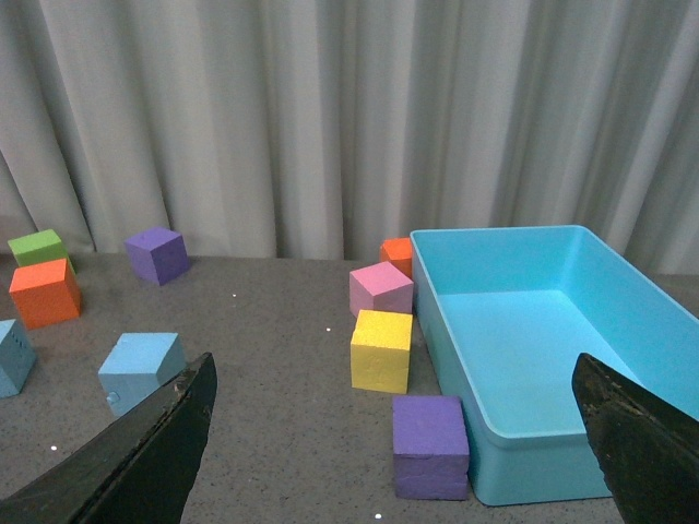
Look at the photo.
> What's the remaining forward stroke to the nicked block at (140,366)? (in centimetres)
About 22.7 cm along the axis.
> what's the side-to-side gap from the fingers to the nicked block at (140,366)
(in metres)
Approximately 0.205 m left.
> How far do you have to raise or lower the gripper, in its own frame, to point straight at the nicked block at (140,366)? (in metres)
Go 0.213 m down.
